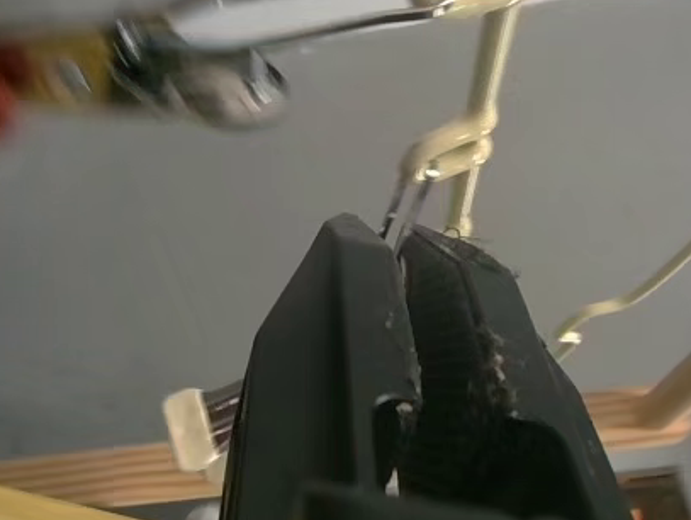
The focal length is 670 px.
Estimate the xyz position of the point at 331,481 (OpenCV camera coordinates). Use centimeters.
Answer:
(-0.1, 2.0, 6.1)

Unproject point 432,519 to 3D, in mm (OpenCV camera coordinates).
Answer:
(7, 19, 52)

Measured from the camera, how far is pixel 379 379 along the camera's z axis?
6.6cm

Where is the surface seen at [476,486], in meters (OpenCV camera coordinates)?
(0.013, 0.022, 0.067)

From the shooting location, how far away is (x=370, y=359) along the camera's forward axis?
6.7 centimetres

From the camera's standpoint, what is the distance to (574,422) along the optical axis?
67 mm

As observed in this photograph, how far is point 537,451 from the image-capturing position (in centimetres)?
6.5

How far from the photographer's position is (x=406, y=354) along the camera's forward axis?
69 millimetres

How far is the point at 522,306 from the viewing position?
7.7 centimetres

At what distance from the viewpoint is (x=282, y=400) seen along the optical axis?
7.0cm

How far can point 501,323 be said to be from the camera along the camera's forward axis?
72mm

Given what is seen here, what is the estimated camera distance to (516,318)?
7.5 centimetres
